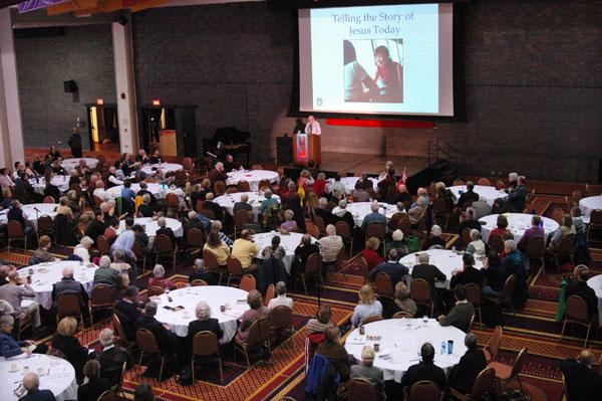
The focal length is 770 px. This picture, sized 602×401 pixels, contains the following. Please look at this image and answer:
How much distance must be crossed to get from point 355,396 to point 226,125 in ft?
65.7

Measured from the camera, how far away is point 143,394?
823 centimetres

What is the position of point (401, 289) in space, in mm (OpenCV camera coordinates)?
(1402, 1241, 10648)

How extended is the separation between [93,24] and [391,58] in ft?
43.3

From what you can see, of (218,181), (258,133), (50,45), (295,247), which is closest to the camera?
(295,247)

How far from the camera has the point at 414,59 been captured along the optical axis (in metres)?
22.7

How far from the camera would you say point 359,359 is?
933 centimetres

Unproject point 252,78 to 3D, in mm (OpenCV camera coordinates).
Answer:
(-1697, -4233, 26703)

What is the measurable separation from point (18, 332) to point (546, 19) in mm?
16044

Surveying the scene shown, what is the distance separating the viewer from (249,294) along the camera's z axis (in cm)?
1064

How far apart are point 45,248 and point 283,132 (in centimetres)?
1375

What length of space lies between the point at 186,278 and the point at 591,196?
9595 mm

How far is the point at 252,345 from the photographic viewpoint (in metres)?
10.7

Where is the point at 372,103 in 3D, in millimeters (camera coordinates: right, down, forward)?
(2217, -3008, 23672)

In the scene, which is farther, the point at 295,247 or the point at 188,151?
the point at 188,151

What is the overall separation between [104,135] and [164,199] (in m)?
15.5

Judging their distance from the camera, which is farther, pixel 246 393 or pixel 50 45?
pixel 50 45

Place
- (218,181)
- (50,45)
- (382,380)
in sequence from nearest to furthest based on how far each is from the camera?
(382,380)
(218,181)
(50,45)

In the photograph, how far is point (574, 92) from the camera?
69.2 ft

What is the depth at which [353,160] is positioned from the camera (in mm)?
23875

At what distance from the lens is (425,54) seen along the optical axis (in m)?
22.5

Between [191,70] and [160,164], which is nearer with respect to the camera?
[160,164]

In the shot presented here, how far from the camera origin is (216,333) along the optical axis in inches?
410
